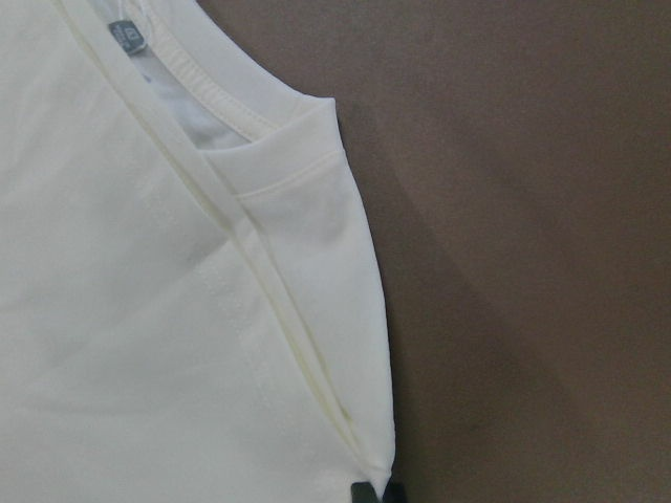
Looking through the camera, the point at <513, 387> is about 182 millimeters away.
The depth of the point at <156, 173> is 204 millimeters.
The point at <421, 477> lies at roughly 185 millimeters from the camera.
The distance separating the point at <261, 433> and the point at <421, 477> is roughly 64 millimeters.
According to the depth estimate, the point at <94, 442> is 201 millimeters from the camera.
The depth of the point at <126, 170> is 208 millimeters.
